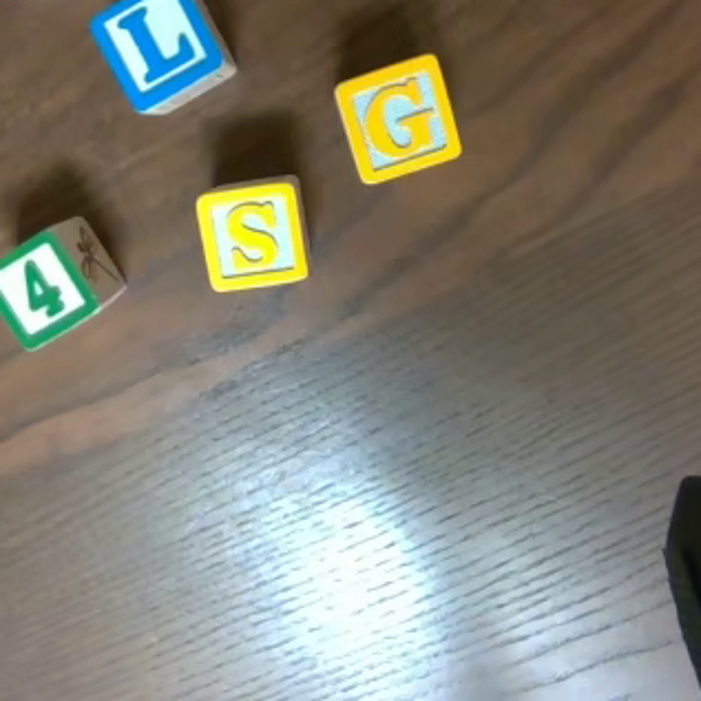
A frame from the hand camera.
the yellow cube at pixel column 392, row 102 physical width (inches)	1.2
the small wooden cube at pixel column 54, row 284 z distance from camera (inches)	8.8
